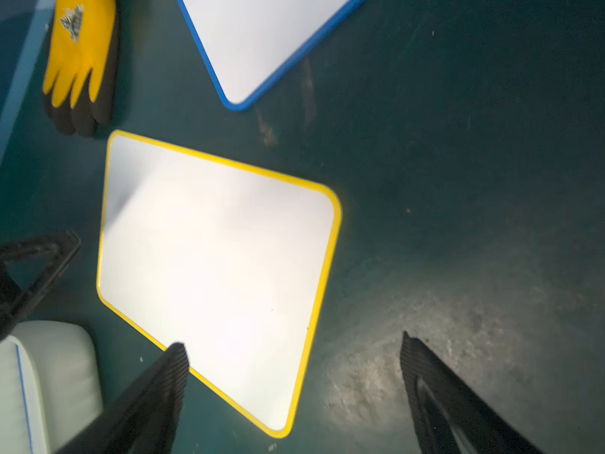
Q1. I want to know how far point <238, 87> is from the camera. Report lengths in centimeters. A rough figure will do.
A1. Approximately 22 centimeters.

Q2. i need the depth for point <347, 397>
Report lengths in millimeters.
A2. Roughly 208 millimeters.

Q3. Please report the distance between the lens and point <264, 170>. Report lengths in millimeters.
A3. It's about 221 millimeters away.

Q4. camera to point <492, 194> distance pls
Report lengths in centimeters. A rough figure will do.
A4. I'd say 16 centimeters.

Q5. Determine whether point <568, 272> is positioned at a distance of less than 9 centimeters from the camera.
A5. No

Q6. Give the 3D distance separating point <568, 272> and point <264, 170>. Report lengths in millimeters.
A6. Just about 206 millimeters.

